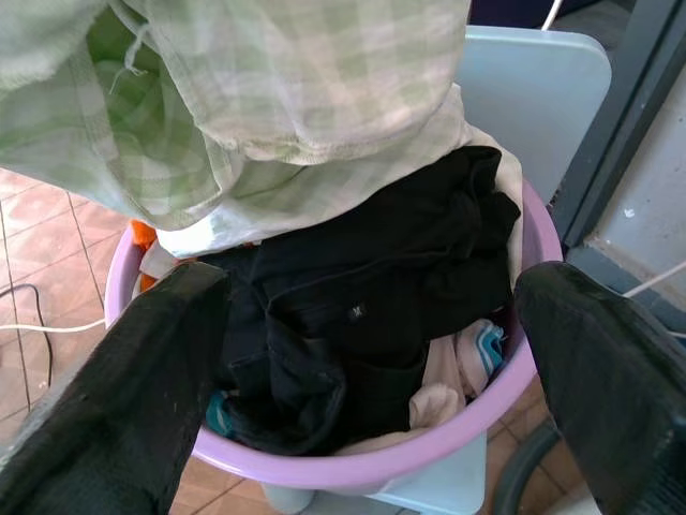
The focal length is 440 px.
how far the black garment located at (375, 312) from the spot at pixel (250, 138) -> About 137 millimetres apart.
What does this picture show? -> A gripper's two dark fingers are over a round purple tub full of clothes, including a black garment and a green and white checked one, on a light blue plastic seat above a tiled floor.
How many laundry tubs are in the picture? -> There is one laundry tub.
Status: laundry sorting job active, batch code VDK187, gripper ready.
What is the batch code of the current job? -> The batch code is VDK187.
